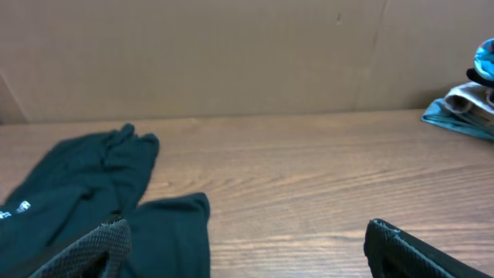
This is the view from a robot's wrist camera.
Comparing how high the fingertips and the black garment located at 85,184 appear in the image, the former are lower.
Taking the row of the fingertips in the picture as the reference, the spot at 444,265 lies below it.
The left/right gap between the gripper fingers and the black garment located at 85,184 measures 23.2 centimeters left.
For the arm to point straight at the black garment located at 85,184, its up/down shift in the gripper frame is 14.3 centimeters down.
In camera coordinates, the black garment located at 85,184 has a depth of 35.6 centimeters.
